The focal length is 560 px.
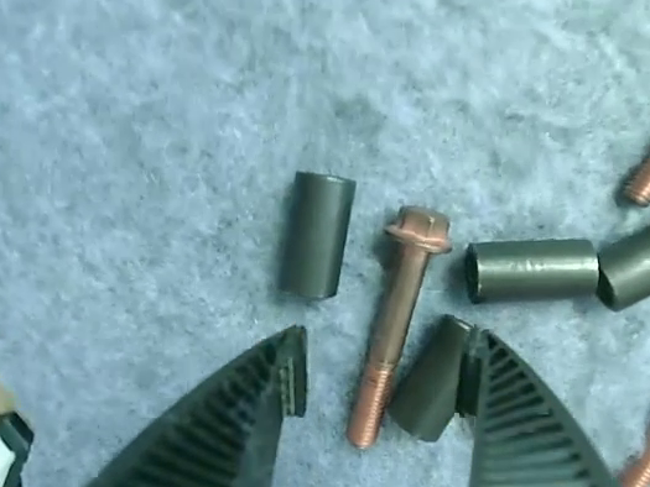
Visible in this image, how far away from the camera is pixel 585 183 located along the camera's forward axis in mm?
163

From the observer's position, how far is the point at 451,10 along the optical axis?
159mm

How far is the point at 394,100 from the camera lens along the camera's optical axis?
6.41 inches

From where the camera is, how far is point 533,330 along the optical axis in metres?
0.17

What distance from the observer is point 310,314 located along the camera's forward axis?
173mm

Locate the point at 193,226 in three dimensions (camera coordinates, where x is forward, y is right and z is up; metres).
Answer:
(0.171, -0.040, 0.005)

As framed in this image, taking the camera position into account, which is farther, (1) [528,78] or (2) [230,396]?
(1) [528,78]

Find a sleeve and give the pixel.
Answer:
[432,378]

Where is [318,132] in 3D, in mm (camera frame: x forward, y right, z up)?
(165, -2, 33)

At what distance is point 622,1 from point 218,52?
0.382 ft

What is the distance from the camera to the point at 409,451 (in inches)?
6.94

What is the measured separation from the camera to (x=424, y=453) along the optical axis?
17.6 cm

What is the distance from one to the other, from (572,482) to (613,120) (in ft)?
0.39

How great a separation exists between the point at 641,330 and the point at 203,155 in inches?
5.64

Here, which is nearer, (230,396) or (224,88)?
(230,396)

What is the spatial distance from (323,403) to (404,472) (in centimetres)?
3.4

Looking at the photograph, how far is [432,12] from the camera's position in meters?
0.16

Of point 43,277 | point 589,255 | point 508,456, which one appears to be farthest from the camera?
point 43,277
